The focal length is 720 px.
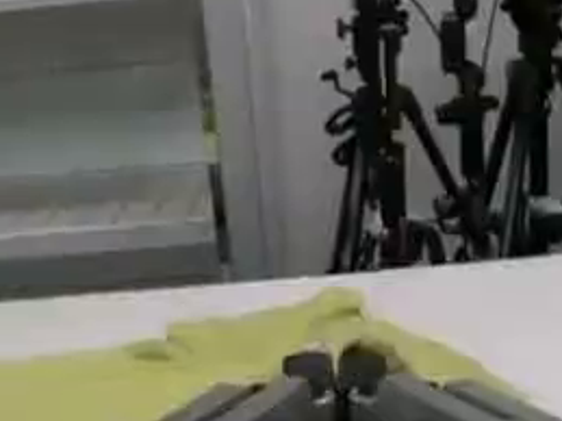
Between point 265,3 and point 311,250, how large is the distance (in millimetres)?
552

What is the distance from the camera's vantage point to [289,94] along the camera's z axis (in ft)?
5.166

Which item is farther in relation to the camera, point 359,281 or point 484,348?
point 359,281

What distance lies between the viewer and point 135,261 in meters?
1.447

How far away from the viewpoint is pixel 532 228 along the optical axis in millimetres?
1194

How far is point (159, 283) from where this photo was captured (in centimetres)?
146.4

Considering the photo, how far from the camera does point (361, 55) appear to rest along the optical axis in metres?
1.167

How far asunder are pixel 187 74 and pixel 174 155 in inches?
6.34

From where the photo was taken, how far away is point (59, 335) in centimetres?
57.6

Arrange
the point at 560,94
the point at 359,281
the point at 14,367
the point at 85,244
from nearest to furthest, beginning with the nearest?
the point at 14,367
the point at 359,281
the point at 85,244
the point at 560,94

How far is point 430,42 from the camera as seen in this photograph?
1.532m

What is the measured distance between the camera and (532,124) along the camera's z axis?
1.176m

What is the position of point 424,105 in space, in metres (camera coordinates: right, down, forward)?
(0.305, -0.223, 1.517)

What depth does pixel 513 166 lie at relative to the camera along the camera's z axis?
46.10 inches

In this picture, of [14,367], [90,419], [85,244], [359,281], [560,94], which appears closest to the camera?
[90,419]

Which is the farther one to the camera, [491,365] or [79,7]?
[79,7]

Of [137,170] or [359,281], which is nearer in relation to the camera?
[359,281]

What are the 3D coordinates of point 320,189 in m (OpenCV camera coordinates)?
(0.089, -0.046, 1.611)

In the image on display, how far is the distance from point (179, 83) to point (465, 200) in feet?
1.976

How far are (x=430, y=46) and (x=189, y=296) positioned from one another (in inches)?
42.31

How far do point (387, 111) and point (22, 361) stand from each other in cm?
67.2

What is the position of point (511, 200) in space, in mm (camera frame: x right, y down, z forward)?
(378, -16, 1163)

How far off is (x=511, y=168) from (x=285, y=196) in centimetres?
57.7
